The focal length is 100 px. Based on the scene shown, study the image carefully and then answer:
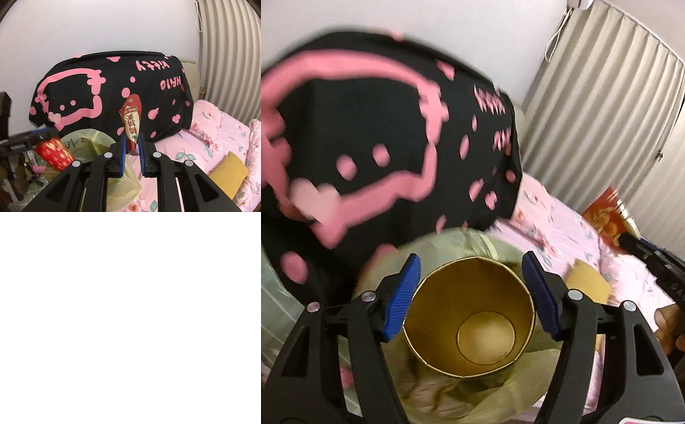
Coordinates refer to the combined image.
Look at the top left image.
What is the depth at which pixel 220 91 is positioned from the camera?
1171 mm

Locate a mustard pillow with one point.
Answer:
(229, 172)

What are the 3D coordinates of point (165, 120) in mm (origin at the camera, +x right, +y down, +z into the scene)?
(229, 98, 669)

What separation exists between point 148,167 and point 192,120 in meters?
0.83

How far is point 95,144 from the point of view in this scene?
23.5 cm

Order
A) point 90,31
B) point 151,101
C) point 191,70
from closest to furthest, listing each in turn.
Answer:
1. point 90,31
2. point 151,101
3. point 191,70

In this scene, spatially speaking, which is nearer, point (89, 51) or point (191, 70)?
point (89, 51)

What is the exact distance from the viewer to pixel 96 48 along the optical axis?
41.8 cm

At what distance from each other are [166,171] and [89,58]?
0.46 m

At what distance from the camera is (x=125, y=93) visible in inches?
17.03

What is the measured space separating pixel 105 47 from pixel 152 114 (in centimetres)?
43.7

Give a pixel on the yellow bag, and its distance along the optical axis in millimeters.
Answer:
(91,144), 244 millimeters

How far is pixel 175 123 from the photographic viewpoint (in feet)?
2.41

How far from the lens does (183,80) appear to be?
2.342ft

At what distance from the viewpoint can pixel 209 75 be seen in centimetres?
124.9

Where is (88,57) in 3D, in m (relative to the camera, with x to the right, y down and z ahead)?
(-0.176, -0.206, 0.379)

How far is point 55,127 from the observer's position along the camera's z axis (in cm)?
30.2

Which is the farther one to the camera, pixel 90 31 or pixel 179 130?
pixel 179 130

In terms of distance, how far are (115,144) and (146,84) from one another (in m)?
0.43
